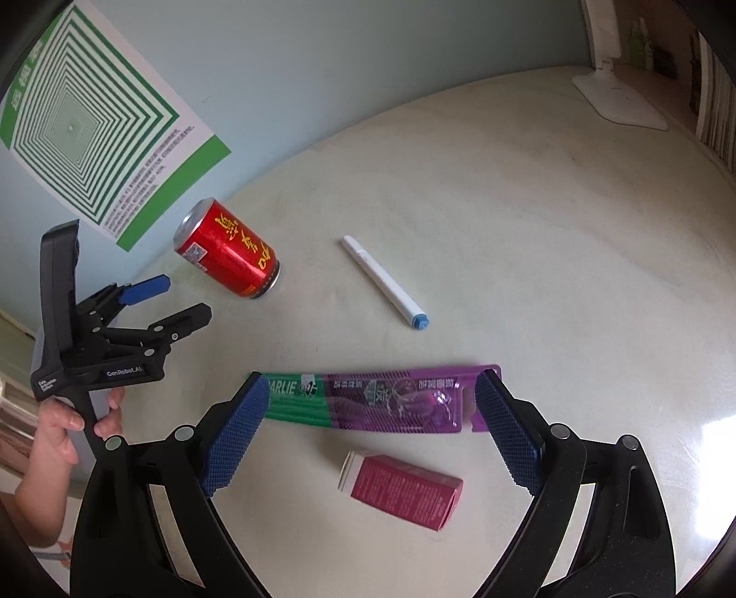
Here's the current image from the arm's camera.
- the spot at (276, 72) z distance from camera: 31.1 centimetres
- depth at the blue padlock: not found
- lens-to-pink box distance: 13.0 centimetres
- camera depth of the spot at (300, 485): 18.2 centimetres
- toothbrush pack position in the image: (368, 398)
- the tabletop near (551, 230) depth (from camera): 18.4 centimetres
